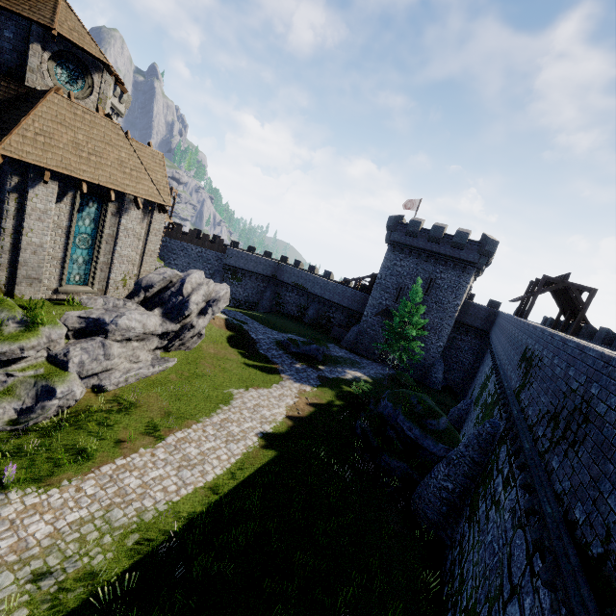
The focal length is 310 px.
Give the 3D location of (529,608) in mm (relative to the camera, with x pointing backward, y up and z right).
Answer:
(-5414, -5287, 3900)

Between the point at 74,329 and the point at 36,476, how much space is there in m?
6.47

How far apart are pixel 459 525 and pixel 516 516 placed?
21.6 feet

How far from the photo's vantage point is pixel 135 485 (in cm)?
1142

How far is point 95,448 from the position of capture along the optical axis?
11734 millimetres

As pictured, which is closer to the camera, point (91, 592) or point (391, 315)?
point (91, 592)

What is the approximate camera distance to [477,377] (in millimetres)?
31125

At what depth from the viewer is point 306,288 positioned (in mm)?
46219

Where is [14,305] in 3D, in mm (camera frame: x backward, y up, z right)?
(-12469, 97, -11865)

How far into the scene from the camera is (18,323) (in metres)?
12.3

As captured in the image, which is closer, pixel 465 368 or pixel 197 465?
pixel 197 465

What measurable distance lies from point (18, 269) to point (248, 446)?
13.1 m

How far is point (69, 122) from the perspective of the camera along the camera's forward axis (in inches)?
547

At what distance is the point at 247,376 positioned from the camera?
22656 millimetres

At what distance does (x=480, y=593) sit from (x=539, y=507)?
13.0 feet

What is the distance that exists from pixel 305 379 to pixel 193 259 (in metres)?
29.7

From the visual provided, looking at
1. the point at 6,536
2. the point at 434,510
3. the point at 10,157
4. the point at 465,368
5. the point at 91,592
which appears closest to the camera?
the point at 91,592

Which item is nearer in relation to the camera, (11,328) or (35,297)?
(11,328)

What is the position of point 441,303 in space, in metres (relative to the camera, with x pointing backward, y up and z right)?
(-34.41, 0.48, 14.89)

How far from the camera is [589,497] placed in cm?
414

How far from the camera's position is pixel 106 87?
16.8 m

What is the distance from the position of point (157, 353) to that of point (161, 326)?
2146mm

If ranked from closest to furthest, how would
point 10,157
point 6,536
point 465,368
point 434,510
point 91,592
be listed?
point 91,592
point 6,536
point 10,157
point 434,510
point 465,368
